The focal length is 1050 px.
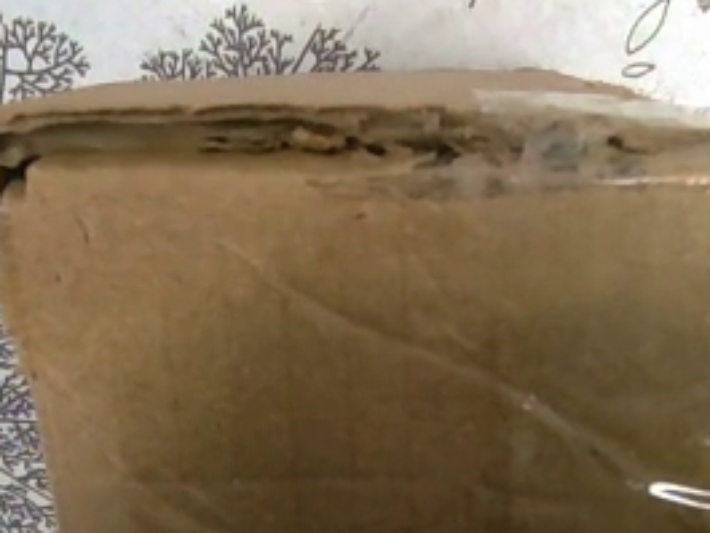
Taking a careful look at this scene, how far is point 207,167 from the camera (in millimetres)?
68

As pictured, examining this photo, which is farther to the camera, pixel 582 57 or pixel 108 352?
pixel 582 57

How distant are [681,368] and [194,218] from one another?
0.034m

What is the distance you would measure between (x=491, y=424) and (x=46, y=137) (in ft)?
0.113

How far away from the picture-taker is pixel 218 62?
159 millimetres

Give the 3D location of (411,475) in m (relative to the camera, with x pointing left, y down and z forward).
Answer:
(-0.004, 0.014, 0.071)

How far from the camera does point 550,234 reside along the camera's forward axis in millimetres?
68

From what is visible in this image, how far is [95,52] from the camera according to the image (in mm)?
159

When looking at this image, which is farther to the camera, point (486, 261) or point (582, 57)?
point (582, 57)

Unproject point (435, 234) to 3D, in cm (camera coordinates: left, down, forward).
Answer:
(-0.5, -0.2, 6.7)

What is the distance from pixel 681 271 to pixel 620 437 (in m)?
0.012

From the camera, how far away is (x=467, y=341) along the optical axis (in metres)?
0.069

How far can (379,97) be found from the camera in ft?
0.230

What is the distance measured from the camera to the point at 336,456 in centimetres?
7.1

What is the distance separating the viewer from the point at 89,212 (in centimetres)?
6.9

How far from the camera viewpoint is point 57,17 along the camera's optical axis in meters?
0.159

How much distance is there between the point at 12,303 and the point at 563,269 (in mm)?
37

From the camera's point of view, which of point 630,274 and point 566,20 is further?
point 566,20

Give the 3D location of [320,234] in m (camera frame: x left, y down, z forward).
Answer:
(0.002, -0.002, 0.067)

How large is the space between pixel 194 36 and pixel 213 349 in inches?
3.84
